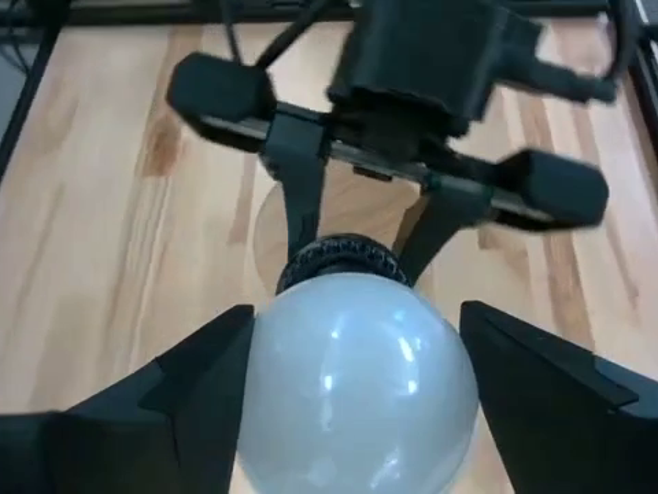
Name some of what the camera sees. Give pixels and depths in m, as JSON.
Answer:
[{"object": "lightbulb", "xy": [352, 378], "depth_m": 0.093}]

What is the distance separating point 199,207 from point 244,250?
72 millimetres

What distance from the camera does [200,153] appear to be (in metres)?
0.504

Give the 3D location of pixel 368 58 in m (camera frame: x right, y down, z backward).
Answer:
(0.012, -0.058, -0.139)

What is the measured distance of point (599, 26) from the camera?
55.9 centimetres

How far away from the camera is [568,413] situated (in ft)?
0.220

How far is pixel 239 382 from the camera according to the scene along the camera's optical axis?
0.090 m

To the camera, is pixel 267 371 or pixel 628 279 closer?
pixel 267 371

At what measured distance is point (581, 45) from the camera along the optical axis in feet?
1.792

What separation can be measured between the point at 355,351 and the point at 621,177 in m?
0.491

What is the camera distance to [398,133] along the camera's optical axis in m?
0.186

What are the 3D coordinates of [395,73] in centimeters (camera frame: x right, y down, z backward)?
(2.1, -5.4, -13.9)

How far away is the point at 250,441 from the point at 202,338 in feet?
0.089

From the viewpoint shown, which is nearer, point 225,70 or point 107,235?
point 225,70

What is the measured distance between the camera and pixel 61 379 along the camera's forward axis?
0.410m

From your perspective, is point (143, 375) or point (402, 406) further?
point (402, 406)

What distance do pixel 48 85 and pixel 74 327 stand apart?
1.057 ft

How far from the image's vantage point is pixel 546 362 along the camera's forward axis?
2.85 inches
